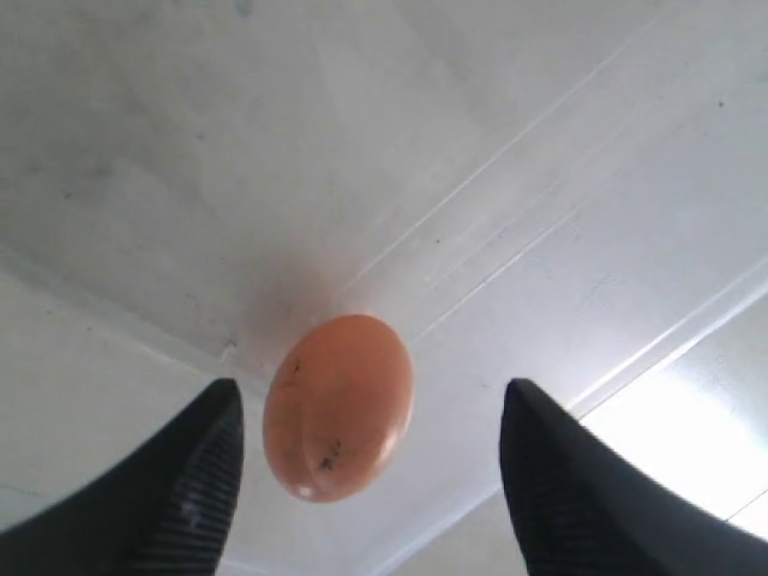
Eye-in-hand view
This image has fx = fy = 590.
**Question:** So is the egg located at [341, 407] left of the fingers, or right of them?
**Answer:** left

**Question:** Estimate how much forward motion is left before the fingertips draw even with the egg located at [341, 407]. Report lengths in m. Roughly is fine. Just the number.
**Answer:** 0.03

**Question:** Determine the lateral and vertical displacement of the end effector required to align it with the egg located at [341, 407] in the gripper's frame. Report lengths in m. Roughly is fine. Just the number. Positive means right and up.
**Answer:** -0.01, -0.02

